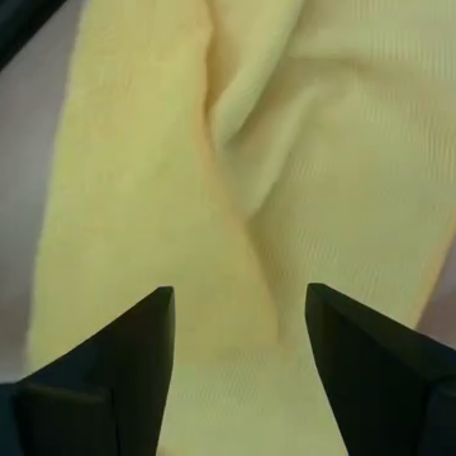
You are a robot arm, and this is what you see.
| wrist-cam end effector alignment to the yellow fabric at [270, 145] (metres; use signs: + is right and down) | (+0.018, -0.032) |
| forward gap from the jaw tips along the approach axis to the yellow fabric (metres) | 0.072 |
